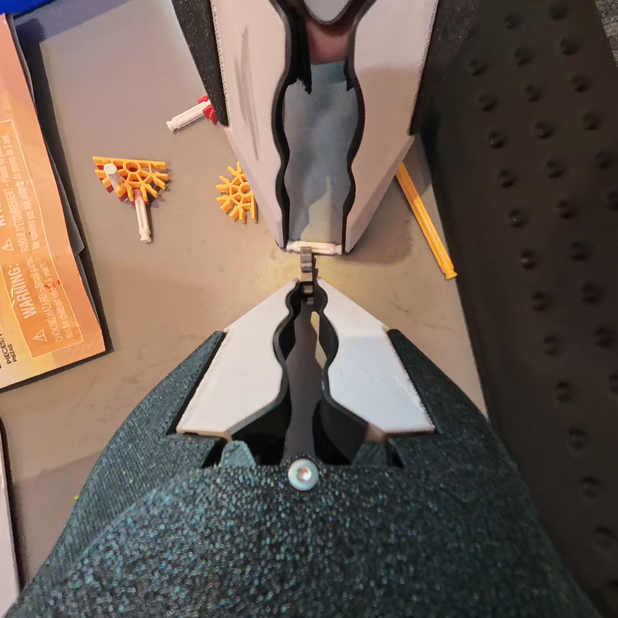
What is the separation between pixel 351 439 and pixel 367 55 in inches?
4.87

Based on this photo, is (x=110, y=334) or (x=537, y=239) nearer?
(x=537, y=239)

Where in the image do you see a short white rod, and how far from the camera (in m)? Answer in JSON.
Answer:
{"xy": [314, 248], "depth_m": 0.157}

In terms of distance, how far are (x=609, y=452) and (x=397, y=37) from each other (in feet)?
0.630

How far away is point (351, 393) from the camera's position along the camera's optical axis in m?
0.072

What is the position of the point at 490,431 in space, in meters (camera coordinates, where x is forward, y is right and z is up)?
(0.063, 0.044, -0.030)

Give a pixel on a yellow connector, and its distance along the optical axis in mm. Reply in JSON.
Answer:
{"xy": [239, 195], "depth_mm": 161}

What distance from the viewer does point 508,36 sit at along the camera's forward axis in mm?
139

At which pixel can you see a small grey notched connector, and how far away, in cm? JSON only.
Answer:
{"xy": [306, 267], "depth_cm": 14.5}

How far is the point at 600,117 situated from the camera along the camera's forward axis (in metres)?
0.131

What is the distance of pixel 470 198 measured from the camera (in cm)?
13.9

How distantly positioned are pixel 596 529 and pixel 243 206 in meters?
0.240

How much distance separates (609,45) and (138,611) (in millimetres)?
272

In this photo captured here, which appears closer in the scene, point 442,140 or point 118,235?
point 442,140

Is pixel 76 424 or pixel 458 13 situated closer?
pixel 458 13

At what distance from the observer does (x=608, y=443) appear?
119 mm

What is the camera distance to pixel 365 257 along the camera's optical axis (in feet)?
0.514

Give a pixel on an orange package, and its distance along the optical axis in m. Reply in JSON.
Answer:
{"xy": [36, 234], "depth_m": 0.159}

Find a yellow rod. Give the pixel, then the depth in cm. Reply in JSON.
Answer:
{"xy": [425, 220], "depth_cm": 15.0}

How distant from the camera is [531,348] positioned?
0.420ft

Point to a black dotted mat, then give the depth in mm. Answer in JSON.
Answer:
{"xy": [535, 234], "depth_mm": 130}

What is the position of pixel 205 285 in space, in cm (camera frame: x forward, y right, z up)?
(16.4, -6.5, 1.5)

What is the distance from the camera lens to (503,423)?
0.135m
